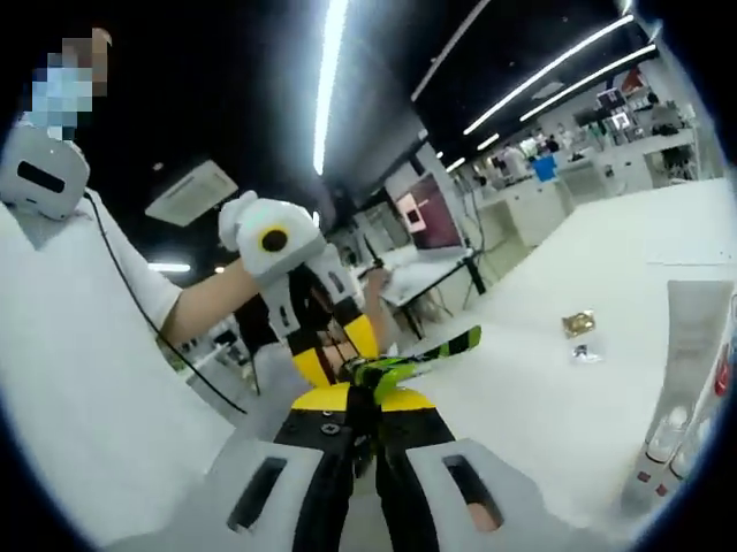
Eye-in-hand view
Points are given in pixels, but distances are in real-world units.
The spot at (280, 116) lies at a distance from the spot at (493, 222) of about 3.11 m.
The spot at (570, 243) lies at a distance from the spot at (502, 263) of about 2.42 m.
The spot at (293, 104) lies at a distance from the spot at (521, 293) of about 2.69 m.
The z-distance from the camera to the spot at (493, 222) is 3.13 m.
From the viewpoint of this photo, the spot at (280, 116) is 2.15 m away.
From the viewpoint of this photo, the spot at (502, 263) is 2.71 m away.
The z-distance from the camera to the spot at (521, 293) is 0.52 m.
